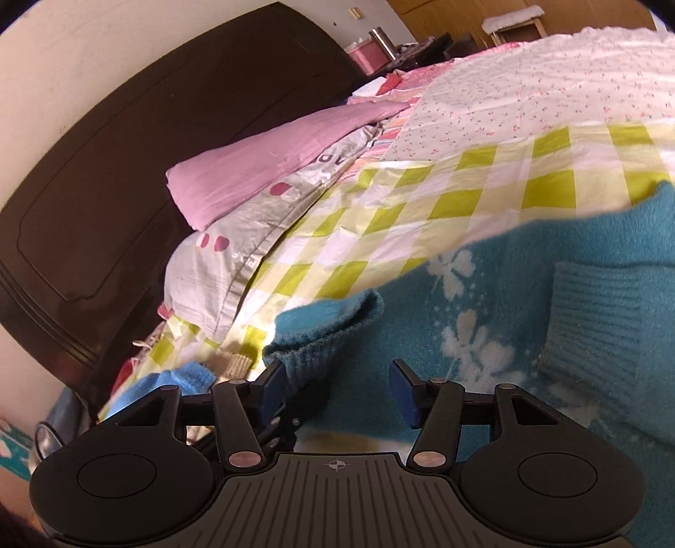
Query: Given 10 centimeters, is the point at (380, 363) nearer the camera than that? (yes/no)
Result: no
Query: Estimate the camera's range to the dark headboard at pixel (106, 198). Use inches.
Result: around 25.5 inches
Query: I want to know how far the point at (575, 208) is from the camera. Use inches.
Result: around 8.3 inches
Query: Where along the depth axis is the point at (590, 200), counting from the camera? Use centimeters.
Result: around 20.5 centimeters
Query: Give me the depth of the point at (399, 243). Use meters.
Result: around 0.344 meters
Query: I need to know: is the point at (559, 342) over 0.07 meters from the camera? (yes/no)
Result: yes
